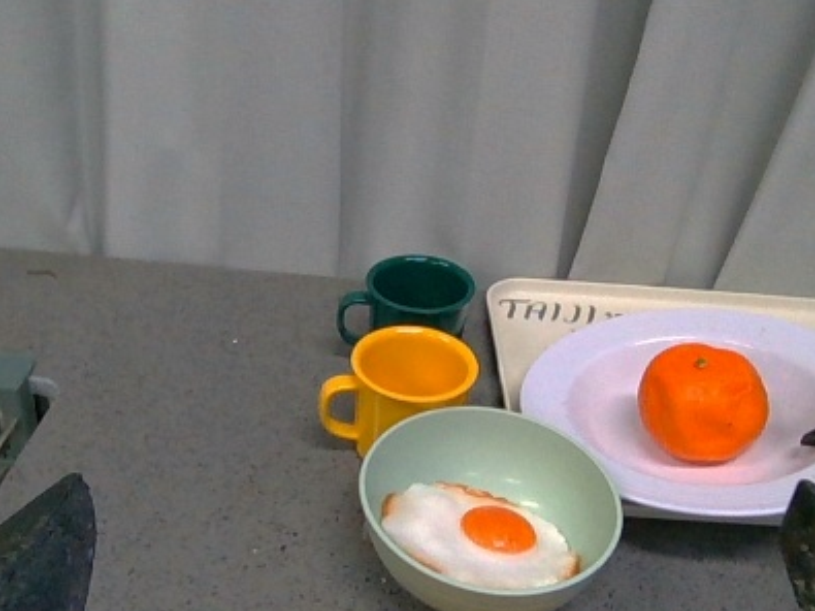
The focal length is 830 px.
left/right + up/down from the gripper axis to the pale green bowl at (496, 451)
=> 2.8 inches to the right, then 8.6 inches down
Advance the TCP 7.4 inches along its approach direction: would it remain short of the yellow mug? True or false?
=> true
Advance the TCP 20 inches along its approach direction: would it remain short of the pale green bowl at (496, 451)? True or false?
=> false
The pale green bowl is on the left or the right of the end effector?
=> right
